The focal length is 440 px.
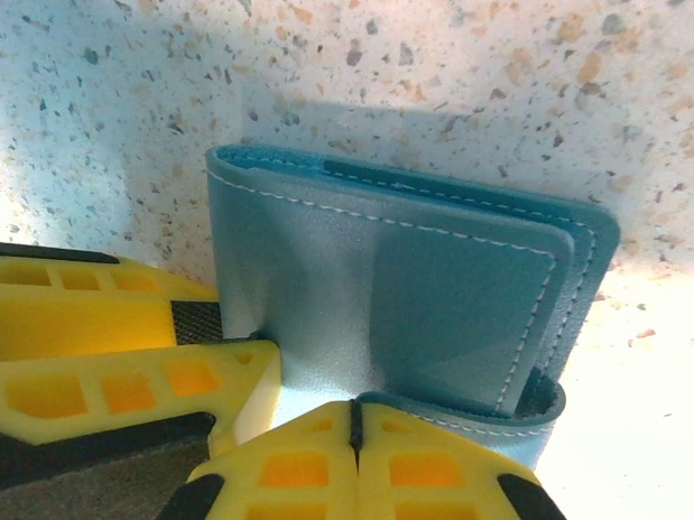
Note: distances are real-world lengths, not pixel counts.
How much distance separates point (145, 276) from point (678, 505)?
14.7cm

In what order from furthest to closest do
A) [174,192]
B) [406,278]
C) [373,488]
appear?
1. [174,192]
2. [406,278]
3. [373,488]

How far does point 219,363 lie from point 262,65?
0.200 feet

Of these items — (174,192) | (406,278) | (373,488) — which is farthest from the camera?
(174,192)

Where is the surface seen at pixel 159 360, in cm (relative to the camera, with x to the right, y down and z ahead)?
(-3.5, 1.9, 8.2)

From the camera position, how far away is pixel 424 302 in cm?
8.3

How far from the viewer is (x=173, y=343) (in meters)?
0.11

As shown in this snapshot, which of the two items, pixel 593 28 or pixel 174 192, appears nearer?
pixel 593 28

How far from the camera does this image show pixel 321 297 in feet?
0.30

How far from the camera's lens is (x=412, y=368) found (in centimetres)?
9.1

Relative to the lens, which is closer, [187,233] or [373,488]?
[373,488]

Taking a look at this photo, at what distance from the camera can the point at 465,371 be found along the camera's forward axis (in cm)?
8.7

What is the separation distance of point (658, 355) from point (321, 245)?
0.07m

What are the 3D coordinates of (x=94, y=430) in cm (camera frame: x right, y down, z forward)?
(-3.6, 2.5, 6.3)

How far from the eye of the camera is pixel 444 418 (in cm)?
9.2

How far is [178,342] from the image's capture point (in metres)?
0.11

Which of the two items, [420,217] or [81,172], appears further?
[81,172]

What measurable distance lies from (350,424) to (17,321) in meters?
0.07

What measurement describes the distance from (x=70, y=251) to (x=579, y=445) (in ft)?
0.45

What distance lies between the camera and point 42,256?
103mm

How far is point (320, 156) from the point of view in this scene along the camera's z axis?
93 mm

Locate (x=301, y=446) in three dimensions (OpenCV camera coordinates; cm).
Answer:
(-0.8, 3.1, 7.2)

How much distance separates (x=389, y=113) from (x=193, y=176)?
0.05 metres
